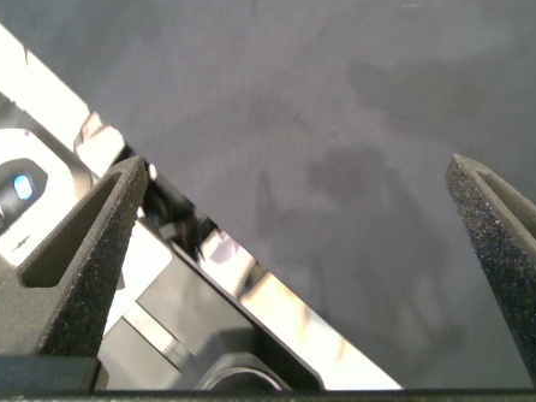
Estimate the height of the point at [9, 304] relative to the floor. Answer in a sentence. Its height is 0.265 m.
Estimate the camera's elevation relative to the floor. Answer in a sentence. It's 0.320 m up.
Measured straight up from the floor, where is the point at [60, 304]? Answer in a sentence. Its height is 0.262 m.
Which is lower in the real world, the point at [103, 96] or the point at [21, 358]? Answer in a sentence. The point at [103, 96] is lower.
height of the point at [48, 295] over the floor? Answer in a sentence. Its height is 0.261 m.
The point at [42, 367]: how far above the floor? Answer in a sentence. It's 0.273 m up.
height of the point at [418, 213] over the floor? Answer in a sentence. It's 0.000 m up.
